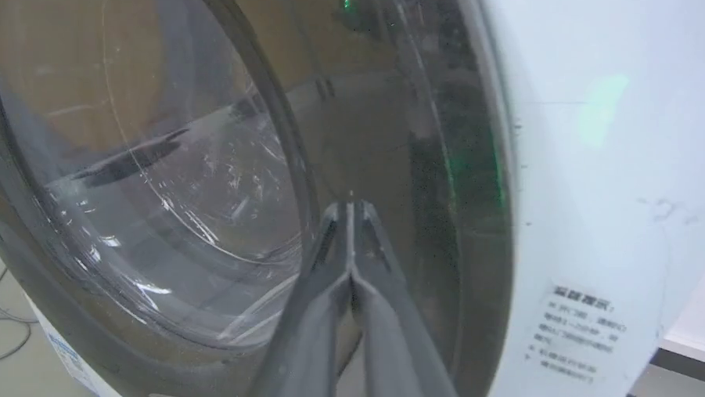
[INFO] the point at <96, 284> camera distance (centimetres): 33
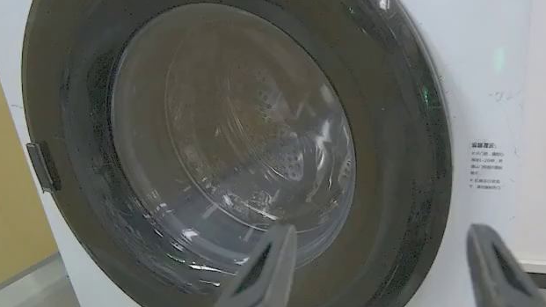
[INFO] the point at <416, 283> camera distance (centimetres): 39
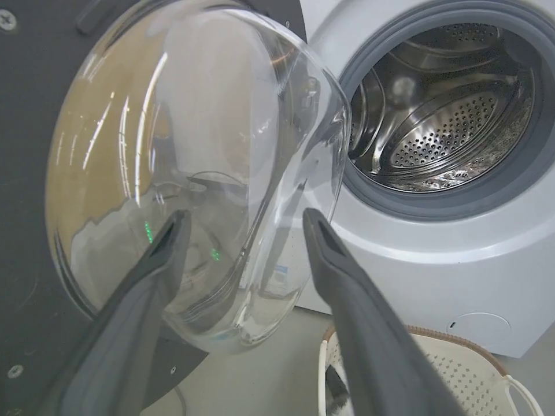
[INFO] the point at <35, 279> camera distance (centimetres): 14
